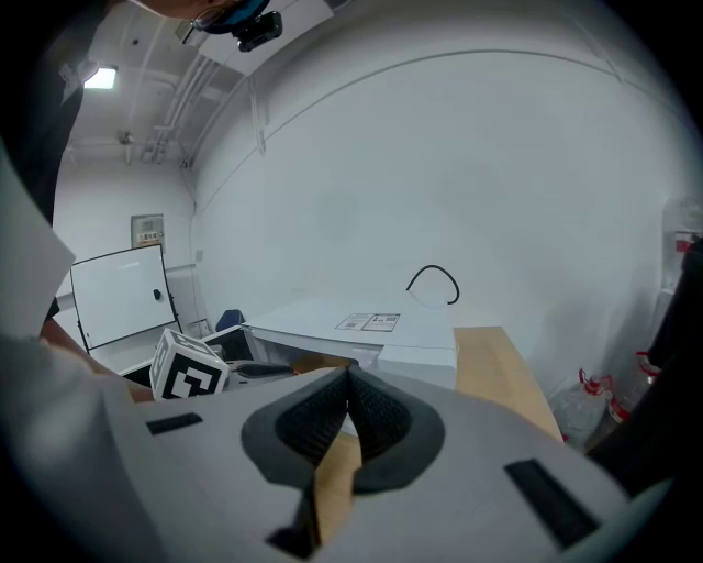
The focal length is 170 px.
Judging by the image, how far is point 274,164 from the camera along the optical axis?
88.7cm

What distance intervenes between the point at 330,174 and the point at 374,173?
233 millimetres

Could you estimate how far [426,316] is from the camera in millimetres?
247

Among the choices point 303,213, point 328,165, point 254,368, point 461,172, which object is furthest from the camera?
point 303,213

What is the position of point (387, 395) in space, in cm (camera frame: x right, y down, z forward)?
(1.6, 5.2, 6.7)

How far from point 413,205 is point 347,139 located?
0.478 m

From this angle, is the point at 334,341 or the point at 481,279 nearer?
the point at 334,341

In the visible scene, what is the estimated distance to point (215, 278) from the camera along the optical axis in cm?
148.6

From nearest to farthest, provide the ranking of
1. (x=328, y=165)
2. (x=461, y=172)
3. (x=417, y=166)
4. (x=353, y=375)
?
1. (x=353, y=375)
2. (x=461, y=172)
3. (x=417, y=166)
4. (x=328, y=165)

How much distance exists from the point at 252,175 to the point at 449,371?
1479 mm

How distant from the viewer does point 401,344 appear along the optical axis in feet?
0.589

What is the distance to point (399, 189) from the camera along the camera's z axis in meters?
0.633

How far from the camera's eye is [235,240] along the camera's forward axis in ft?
3.911

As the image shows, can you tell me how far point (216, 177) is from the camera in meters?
1.233

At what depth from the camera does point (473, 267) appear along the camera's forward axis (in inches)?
22.45

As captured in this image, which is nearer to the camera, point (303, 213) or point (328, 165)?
point (328, 165)

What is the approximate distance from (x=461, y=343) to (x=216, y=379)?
67.1cm

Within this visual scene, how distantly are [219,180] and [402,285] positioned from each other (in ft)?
6.230

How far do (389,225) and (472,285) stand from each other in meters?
0.425

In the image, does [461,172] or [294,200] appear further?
[294,200]

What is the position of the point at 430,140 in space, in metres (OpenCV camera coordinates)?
(0.323, -0.590, 0.529)

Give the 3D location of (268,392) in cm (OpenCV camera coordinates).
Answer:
(-4.0, 5.2, 6.6)

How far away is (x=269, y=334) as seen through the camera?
0.986 ft
